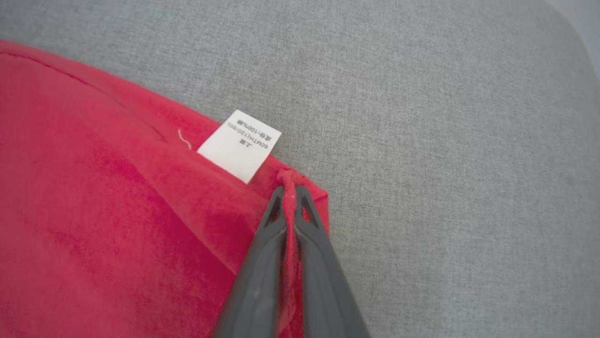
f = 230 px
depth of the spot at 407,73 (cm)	15
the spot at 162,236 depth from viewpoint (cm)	10
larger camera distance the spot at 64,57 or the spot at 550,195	spot at 550,195
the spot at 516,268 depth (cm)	13
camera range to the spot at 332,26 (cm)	15
